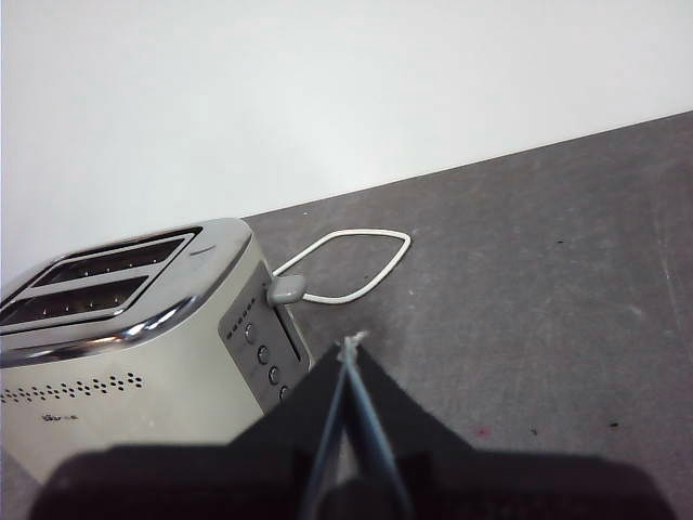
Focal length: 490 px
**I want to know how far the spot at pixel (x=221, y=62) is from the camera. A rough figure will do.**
0.76 metres.

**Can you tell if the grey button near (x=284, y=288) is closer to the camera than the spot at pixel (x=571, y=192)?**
Yes.

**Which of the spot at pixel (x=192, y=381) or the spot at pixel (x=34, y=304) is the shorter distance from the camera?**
The spot at pixel (x=192, y=381).

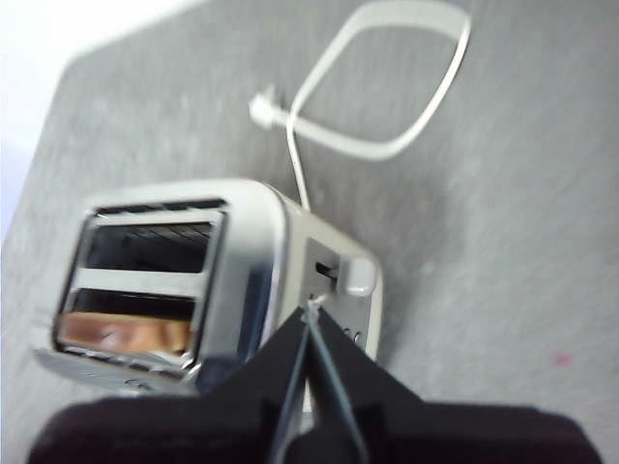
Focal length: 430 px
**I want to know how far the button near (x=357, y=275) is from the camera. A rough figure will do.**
0.28 metres.

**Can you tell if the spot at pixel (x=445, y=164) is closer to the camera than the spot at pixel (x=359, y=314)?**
No.

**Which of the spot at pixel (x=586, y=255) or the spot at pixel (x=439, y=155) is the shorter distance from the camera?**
The spot at pixel (x=586, y=255).

